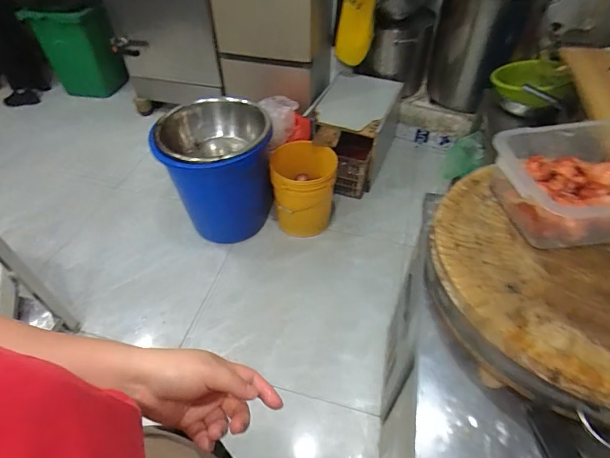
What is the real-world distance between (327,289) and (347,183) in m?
0.65

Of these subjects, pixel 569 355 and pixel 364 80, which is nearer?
pixel 569 355

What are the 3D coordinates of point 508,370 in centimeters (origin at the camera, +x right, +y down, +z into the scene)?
(29.1, 20.3, 54.3)

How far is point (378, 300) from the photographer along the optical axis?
1664mm

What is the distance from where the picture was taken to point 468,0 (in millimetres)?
1994

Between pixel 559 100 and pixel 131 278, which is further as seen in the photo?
pixel 131 278

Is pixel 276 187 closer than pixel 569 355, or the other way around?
pixel 569 355

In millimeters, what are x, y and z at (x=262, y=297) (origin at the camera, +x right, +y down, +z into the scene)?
(-194, 311, 1703)

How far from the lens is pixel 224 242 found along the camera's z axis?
1855 millimetres

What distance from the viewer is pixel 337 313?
1640 millimetres

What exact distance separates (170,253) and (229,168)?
63.7 centimetres

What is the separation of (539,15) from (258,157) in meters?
1.50

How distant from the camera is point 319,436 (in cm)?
130.5

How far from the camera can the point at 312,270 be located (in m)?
1.81

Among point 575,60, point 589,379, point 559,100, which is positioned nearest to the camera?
point 589,379

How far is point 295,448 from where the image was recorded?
1.30 meters

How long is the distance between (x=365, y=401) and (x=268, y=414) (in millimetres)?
354

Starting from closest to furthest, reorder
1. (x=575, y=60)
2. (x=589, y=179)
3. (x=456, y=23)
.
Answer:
(x=589, y=179), (x=575, y=60), (x=456, y=23)

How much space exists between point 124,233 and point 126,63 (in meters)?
1.12

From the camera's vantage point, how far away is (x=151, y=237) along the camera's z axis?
1918 millimetres

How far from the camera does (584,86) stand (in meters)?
1.12

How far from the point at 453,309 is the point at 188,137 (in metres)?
1.40

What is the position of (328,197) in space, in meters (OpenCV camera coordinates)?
(0.104, -0.140, 1.685)
